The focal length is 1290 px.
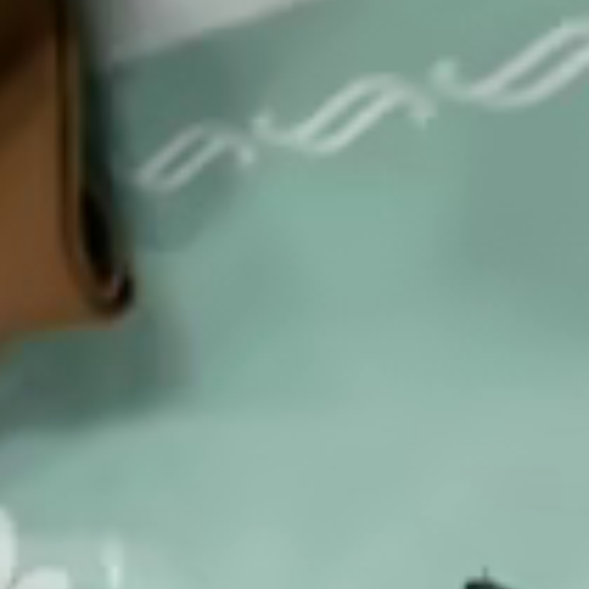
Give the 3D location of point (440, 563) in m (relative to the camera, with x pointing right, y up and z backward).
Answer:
(0.026, -0.049, -0.234)

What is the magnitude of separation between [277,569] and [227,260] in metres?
0.065

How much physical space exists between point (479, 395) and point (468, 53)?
57 millimetres

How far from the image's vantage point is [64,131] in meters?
0.231

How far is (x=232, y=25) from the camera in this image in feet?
0.740

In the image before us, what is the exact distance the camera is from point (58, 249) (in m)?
0.230

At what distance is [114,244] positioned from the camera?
0.257m

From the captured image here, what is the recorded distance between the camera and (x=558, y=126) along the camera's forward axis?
0.197 metres

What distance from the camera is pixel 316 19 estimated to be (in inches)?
8.49

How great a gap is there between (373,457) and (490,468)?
0.024 meters

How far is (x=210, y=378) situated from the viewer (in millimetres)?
253

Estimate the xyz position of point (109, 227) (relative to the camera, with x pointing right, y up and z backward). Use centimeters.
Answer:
(-3.7, 1.3, -25.6)

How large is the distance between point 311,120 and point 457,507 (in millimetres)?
72

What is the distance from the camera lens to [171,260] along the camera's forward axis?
250mm

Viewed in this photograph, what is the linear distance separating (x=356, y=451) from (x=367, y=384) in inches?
0.56

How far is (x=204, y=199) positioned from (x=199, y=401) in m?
0.042

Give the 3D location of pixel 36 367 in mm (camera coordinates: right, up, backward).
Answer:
(-57, -16, -282)

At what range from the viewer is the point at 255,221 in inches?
9.25
